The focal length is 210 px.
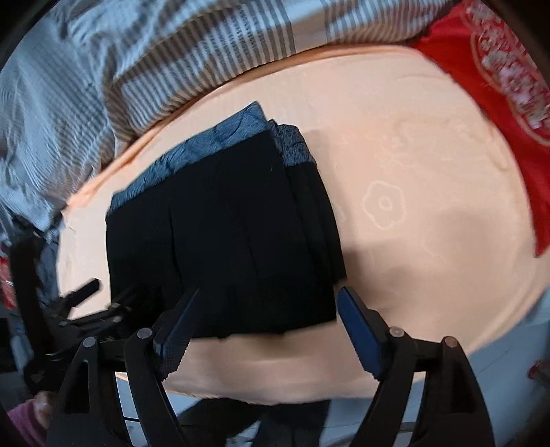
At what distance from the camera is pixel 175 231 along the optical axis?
0.17m

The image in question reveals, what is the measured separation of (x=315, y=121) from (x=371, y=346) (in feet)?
0.77

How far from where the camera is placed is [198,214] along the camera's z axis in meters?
0.17

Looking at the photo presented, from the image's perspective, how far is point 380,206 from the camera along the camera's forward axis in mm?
182

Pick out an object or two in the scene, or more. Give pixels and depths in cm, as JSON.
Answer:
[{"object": "peach blanket", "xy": [413, 206], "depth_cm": 17.0}]

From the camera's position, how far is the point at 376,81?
201 mm

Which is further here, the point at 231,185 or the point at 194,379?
the point at 194,379

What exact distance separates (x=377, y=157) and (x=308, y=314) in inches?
6.57

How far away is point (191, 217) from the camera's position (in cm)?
16.9

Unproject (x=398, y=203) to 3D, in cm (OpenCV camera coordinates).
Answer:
(12.3, -2.8, 17.6)

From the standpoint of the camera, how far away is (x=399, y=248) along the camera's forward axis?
0.560 feet

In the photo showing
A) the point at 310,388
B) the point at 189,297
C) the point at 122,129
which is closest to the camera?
the point at 189,297

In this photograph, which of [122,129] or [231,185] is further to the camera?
[122,129]

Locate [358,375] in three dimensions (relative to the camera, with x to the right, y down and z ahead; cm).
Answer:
(9.1, 14.8, 16.9)

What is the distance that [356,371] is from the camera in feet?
0.56

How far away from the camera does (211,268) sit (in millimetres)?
159

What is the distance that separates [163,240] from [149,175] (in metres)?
0.07
